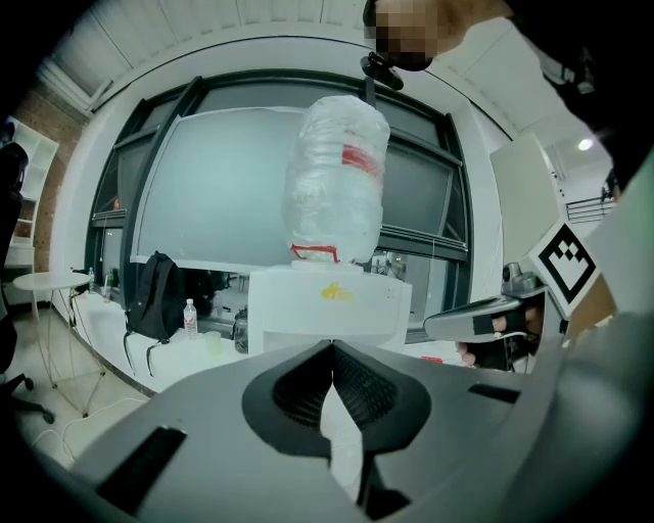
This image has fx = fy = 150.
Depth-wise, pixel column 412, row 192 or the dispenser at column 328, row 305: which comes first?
The dispenser at column 328, row 305.
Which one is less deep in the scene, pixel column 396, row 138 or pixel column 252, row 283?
Pixel column 252, row 283.
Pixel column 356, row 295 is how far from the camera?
25.2 cm.
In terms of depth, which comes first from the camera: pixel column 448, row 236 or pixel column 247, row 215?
Pixel column 247, row 215.
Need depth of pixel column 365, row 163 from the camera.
29.9 cm.
